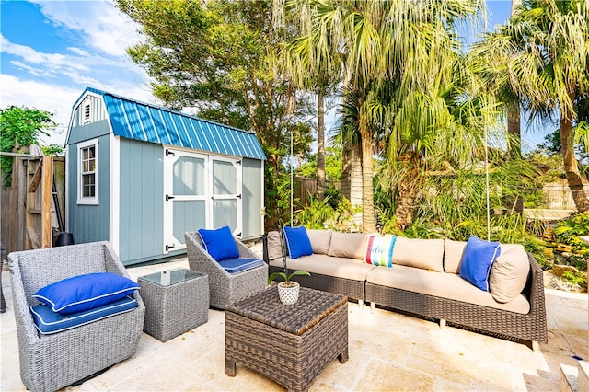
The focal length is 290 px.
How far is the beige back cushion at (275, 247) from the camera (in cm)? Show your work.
Edge pixels: (273, 230), (276, 260)
Actual size: about 37.3 cm
Apparent size = sqrt((276 - 273)^2 + (260 - 230)^2) = 30 px
Distance from the camera = focal length * actual size / apparent size = 290 * 37.3 / 30 = 360.6 cm
